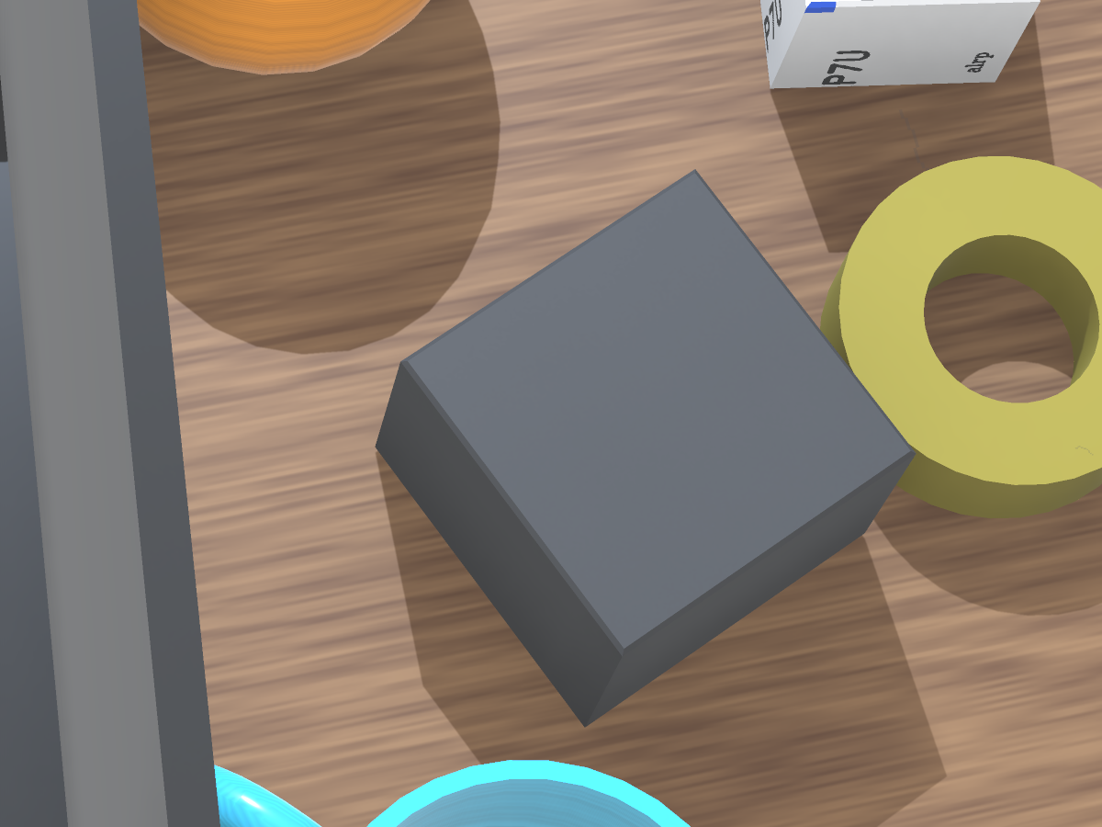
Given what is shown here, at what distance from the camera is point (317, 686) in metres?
0.784

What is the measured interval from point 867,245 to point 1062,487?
55 millimetres

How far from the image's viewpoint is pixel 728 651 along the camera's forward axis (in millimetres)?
796

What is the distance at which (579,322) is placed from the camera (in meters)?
0.764

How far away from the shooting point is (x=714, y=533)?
754mm

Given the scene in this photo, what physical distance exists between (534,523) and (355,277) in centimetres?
8.0

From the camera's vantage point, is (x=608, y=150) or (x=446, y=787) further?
(x=608, y=150)

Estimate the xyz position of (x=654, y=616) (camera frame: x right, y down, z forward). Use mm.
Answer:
(17, 34, 748)

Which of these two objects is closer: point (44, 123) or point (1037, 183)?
point (44, 123)

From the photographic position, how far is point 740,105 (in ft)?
2.728

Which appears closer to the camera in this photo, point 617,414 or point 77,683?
point 77,683

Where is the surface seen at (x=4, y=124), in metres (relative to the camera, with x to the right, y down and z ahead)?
(-0.098, -0.052, 0.808)

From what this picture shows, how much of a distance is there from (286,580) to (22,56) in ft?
0.360

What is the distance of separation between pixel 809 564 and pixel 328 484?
0.086 metres

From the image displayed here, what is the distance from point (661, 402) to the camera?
76.1cm

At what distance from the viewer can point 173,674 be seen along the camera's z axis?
0.553m

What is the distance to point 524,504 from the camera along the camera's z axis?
2.465 feet

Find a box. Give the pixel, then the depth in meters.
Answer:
(639,446), 0.758 meters
